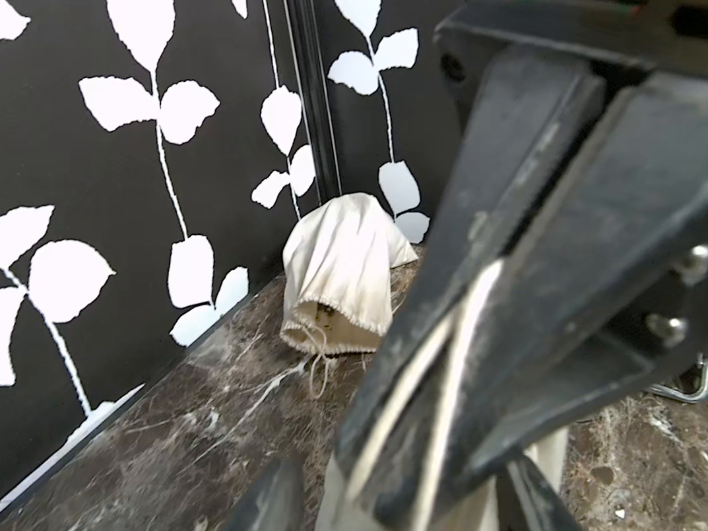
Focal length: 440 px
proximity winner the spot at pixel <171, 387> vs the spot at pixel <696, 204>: The spot at pixel <696, 204>
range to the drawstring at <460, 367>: 2.6 inches
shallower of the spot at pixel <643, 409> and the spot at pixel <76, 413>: The spot at pixel <643, 409>
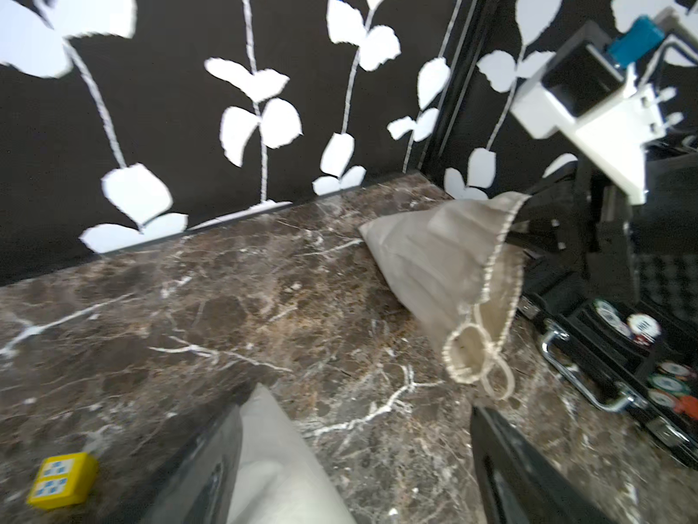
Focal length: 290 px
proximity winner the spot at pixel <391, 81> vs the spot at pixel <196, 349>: The spot at pixel <196, 349>
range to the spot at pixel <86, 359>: 13.3 inches
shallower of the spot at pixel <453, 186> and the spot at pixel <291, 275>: The spot at pixel <291, 275>
